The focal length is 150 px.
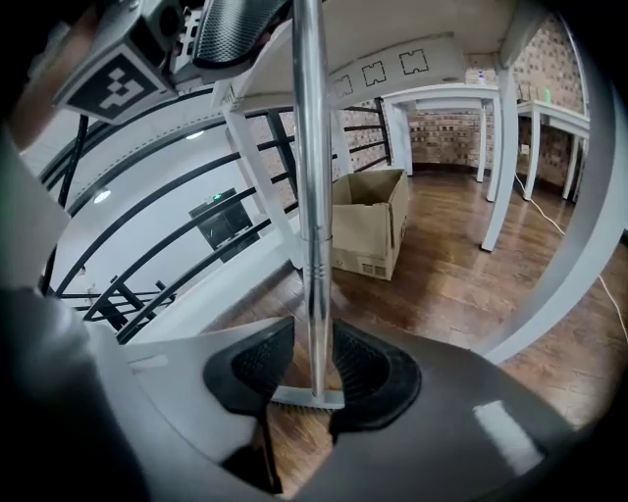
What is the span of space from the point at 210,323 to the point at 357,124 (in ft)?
7.578

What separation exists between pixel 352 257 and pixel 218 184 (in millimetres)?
5818

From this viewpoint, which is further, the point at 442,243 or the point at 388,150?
the point at 388,150

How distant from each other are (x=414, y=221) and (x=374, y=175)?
11.73 inches

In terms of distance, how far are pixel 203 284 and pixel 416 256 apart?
0.942 meters

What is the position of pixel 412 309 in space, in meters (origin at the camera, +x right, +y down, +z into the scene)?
(0.272, 0.168, 0.351)

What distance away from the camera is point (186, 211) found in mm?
4028

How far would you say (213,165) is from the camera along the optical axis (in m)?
0.489

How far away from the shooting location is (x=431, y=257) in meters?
0.456

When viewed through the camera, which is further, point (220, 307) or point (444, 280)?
point (220, 307)

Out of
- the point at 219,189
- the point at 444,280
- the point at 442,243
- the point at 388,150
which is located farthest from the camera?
the point at 219,189

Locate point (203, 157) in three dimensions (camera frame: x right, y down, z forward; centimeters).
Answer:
(-356.3, -294.8, 367.5)

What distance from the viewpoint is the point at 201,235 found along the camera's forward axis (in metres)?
4.507

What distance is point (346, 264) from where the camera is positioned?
511 millimetres

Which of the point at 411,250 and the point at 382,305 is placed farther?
the point at 411,250

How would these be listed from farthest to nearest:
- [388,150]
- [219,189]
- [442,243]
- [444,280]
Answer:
[219,189] → [388,150] → [442,243] → [444,280]

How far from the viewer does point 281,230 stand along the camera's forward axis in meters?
0.513

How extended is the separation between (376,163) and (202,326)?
175.6 cm

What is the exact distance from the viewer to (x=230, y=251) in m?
0.695

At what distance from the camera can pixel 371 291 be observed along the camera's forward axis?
1.446ft

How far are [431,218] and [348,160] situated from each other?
1.642 ft

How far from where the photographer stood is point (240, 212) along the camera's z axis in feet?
17.596

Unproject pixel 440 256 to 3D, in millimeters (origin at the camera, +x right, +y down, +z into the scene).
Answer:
(457, 28, 445)
